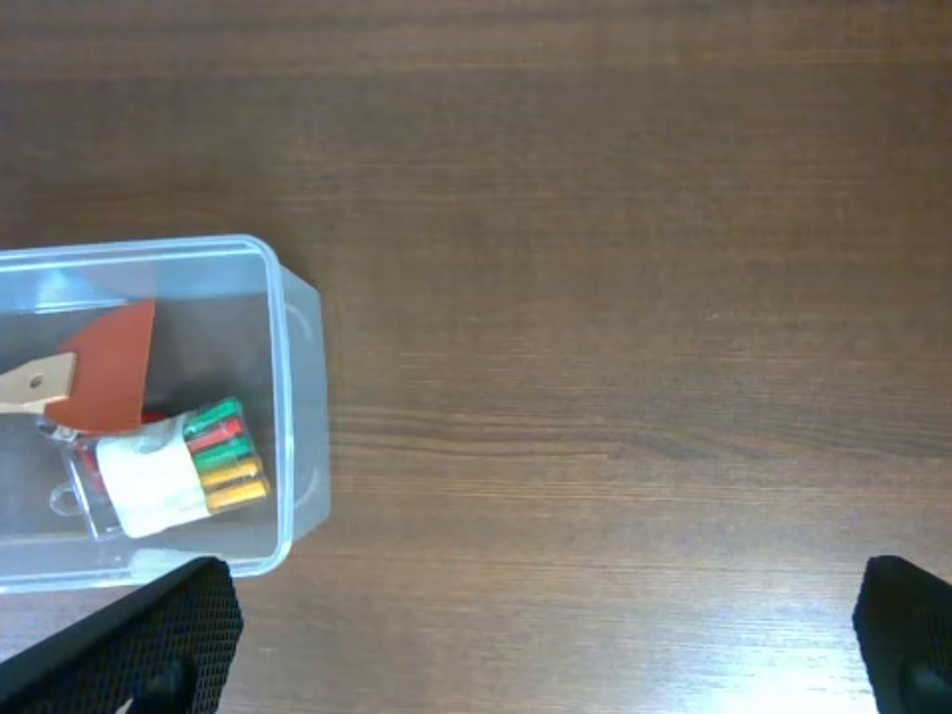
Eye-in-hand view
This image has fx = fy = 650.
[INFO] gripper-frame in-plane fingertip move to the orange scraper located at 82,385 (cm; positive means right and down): -30.3, 12.2
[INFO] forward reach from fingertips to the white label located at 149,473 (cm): 25.7
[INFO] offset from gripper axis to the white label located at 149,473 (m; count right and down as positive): -0.242, 0.160
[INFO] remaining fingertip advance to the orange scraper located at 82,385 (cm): 30.1
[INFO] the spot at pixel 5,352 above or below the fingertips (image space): above
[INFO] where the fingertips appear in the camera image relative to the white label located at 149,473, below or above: below
